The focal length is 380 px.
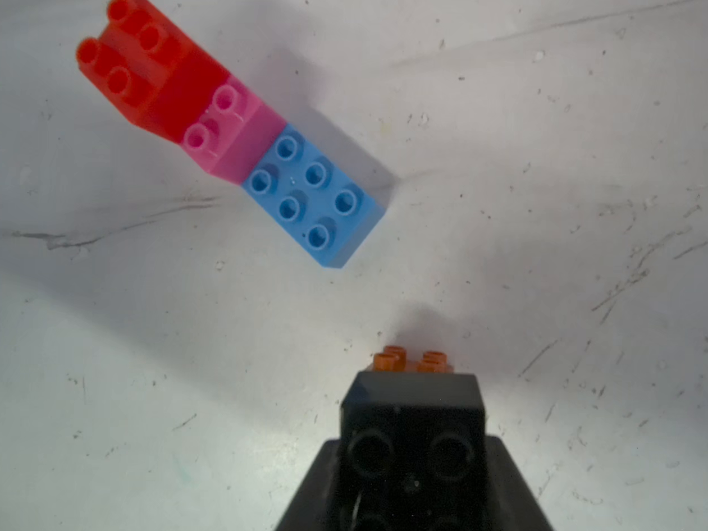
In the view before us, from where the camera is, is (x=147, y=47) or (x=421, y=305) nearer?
(x=147, y=47)

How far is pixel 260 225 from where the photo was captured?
0.180m

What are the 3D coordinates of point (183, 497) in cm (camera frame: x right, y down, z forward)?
(-7.3, 9.4, 18.5)

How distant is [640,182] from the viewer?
133 millimetres

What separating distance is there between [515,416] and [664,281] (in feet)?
0.246

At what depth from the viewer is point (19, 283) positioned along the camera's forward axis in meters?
0.219

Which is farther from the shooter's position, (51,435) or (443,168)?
(51,435)

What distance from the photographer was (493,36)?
5.97 inches

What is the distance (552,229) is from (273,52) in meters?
0.148

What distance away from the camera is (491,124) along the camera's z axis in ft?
0.494

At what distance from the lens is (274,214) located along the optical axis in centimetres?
15.7

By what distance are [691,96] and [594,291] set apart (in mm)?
81

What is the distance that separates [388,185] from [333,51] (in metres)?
0.065

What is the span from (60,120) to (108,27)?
111 mm

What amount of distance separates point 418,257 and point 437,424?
8.6 centimetres

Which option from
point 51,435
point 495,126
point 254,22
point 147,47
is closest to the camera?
point 147,47

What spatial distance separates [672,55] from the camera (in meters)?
0.130

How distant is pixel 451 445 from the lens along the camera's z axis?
0.258ft

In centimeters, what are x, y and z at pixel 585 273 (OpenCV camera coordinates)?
(9.2, 0.3, 13.8)

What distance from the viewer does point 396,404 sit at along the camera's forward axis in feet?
0.270

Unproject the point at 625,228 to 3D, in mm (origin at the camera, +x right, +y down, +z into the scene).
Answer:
(107, -13, 134)

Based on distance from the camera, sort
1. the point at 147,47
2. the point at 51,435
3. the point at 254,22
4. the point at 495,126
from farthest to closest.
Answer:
1. the point at 51,435
2. the point at 254,22
3. the point at 495,126
4. the point at 147,47

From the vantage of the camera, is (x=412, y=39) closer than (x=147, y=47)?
No
